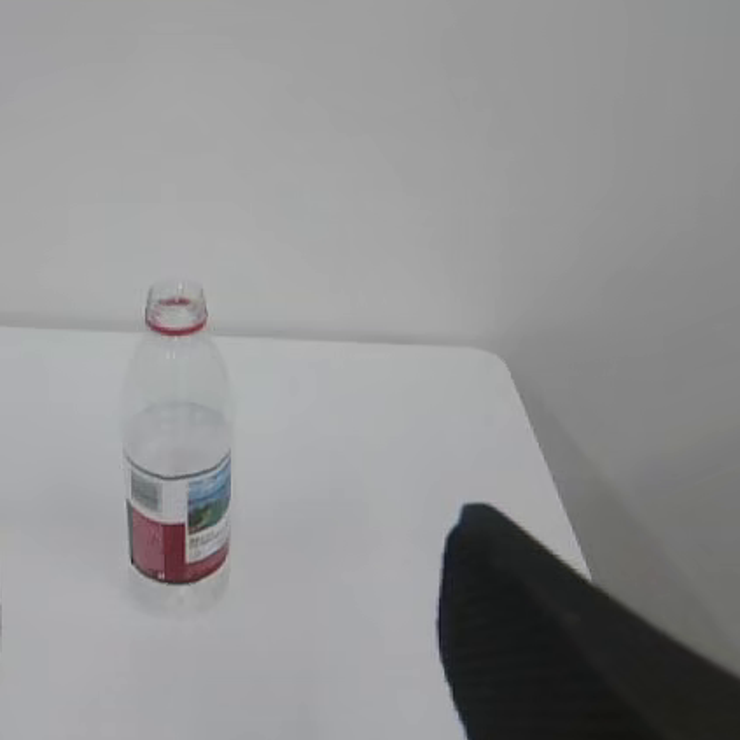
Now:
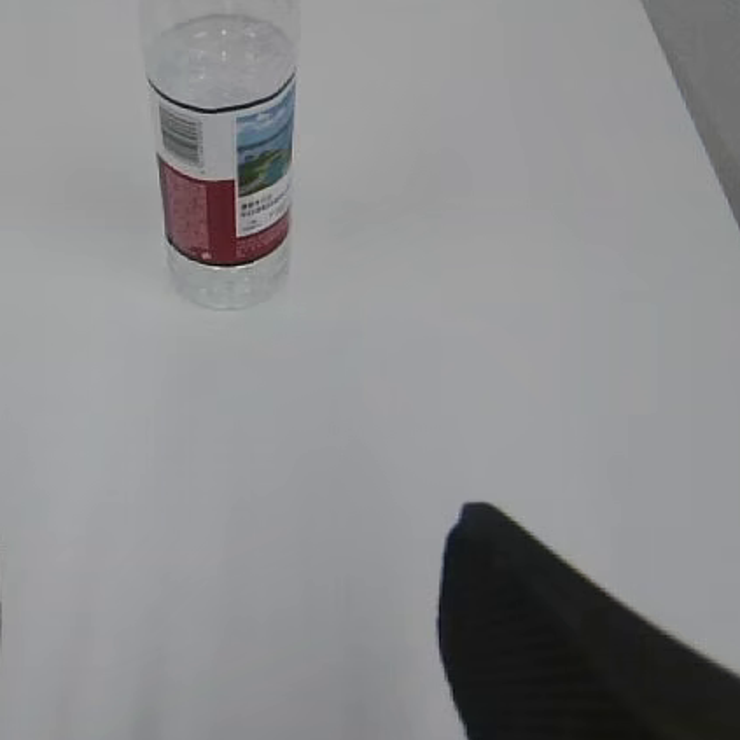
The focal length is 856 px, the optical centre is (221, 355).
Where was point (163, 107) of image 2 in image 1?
[134, 473]
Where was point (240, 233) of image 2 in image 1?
[188, 560]
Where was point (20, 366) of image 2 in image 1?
[3, 668]
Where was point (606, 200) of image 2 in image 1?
hidden
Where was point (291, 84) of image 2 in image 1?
[227, 458]
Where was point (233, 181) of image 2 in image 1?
[184, 524]
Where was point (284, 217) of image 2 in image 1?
[223, 546]
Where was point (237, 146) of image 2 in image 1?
[187, 500]
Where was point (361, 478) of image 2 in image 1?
out of view
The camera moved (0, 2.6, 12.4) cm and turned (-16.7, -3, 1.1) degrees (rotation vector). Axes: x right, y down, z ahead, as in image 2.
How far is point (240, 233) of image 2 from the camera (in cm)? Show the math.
Match in image 1: (188, 560)
Lens distortion: small
With the camera's turn undone = (188, 560) rotated by (16.7, 3, -1.1) degrees = (235, 307)
Shift in y = 307 - 233 = 74 px
Pixels from centre = 307 - 355 = -48 px
Depth = (focal length * move down - pixels from centre * move ahead) / shift = (856 * 2.6 - (-48) * 12.4) / 74 = (2225.6 - (-595.2)) / 74 = 2820.8 / 74 = 38.1 cm
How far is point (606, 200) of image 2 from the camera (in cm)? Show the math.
Match in image 1: hidden, so can't triangulate
Estimated depth ~ 47.2 cm
